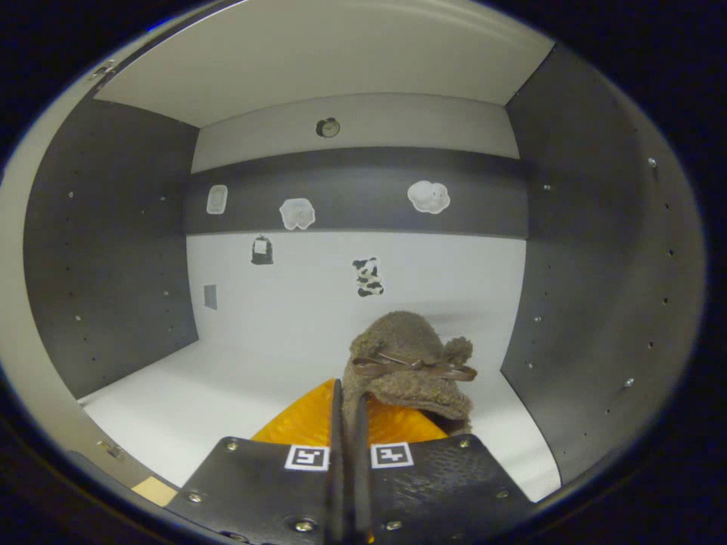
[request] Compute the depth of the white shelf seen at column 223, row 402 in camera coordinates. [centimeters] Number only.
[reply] 20.7
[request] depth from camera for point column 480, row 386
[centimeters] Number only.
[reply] 26.6
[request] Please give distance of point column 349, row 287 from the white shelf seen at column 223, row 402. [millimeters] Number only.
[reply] 226
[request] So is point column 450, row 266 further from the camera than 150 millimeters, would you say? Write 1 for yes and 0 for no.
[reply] 1
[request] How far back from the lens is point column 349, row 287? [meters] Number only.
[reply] 0.304
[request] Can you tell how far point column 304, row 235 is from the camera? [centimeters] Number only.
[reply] 29.9
